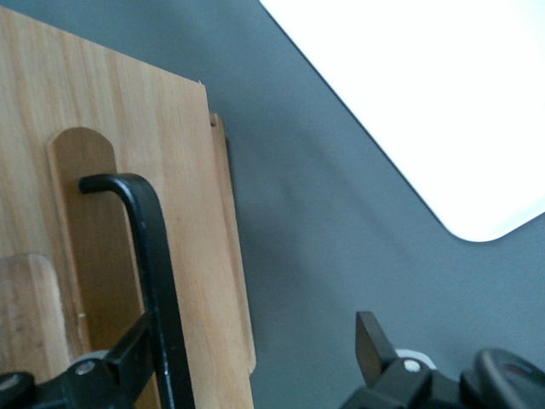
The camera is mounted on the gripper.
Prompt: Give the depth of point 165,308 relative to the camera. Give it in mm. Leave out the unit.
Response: 122

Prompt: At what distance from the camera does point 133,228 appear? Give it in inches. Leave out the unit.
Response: 4.7

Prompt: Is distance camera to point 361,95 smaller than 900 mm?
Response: Yes

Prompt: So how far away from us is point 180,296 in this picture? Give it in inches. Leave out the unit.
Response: 7.9

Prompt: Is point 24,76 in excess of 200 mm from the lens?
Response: No

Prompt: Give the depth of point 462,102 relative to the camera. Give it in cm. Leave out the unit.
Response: 31.5

